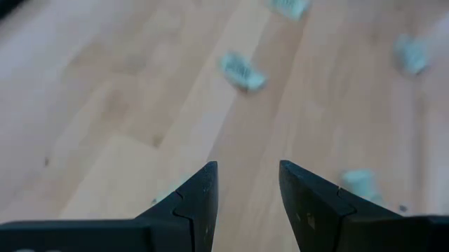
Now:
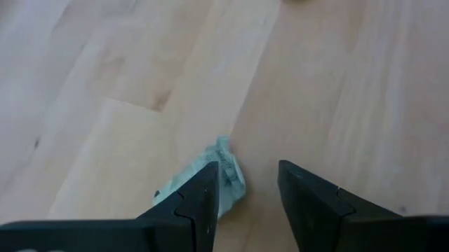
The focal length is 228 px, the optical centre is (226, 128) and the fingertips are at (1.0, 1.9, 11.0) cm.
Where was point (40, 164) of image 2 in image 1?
[50, 178]
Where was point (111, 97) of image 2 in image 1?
[117, 132]
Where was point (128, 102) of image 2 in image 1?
[131, 137]
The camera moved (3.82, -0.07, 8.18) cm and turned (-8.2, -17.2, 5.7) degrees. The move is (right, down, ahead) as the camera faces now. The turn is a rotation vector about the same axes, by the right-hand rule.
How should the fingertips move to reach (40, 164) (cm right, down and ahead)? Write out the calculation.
Same point in image 1: (50, 178)
Lens distortion: small
Corrected for the turn = (50, 178) rotated by (8.2, 17.2, -5.7) degrees = (146, 151)
Shift in x = 146 - 40 = 106 px
Pixels from centre = 146 - 226 = -80 px
Depth = (focal length × move right - pixels from centre × move ahead) / shift = (228 × 3.82 - (-80) × 8.18) / 106 = (870.96 - (-654.4)) / 106 = 1525.36 / 106 = 14.4 cm
Right of the camera = (x - centre x) × depth / focal length = (40 - 226) × 14.4 / 228 = -11.7 cm
Down from the camera = (y - centre y) × depth / focal length = (164 - 128) × 14.4 / 228 = 2.3 cm
Offset = (right, down, depth) - fingertips = (-11.7, 2.3, 14.4) - (1.0, 1.9, 11.0) = (-12.7, 0.4, 3.4) cm
Would closing now pinch that exact spot? no
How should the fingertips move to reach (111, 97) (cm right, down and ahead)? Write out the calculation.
Same point in image 1: (117, 132)
Lens distortion: small
Corrected for the turn = (117, 132) rotated by (8.2, 17.2, -5.7) degrees = (191, 107)
Shift in x = 191 - 111 = 80 px
Pixels from centre = 191 - 226 = -35 px
Depth = (focal length × move right - pixels from centre × move ahead) / shift = (228 × 3.82 - (-35) × 8.18) / 80 = (870.96 - (-286.3)) / 80 = 1157.26 / 80 = 14.5 cm
Right of the camera = (x - centre x) × depth / focal length = (111 - 226) × 14.5 / 228 = -7.3 cm
Down from the camera = (y - centre y) × depth / focal length = (97 - 128) × 14.5 / 228 = -2.0 cm
Offset = (right, down, depth) - fingertips = (-7.3, -2.0, 14.5) - (1.0, 1.9, 11.0) = (-8.3, -3.9, 3.5) cm
Would closing now pinch that exact spot? no
